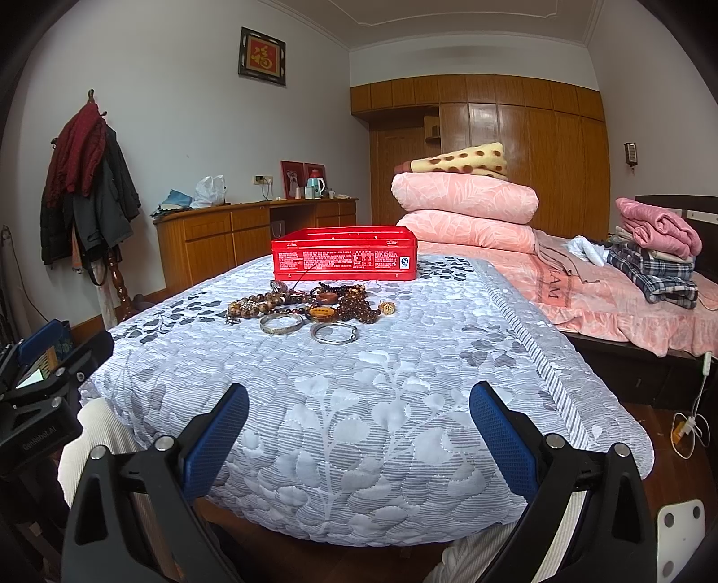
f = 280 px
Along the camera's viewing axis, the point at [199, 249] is 153 centimeters out.
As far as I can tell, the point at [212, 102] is 164 centimeters from the camera.
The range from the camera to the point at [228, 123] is 187 centimeters.
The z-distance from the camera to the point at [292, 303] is 36 centimeters.
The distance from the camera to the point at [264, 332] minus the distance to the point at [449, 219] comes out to -80 centimeters.
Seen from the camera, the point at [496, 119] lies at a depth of 257 centimeters.
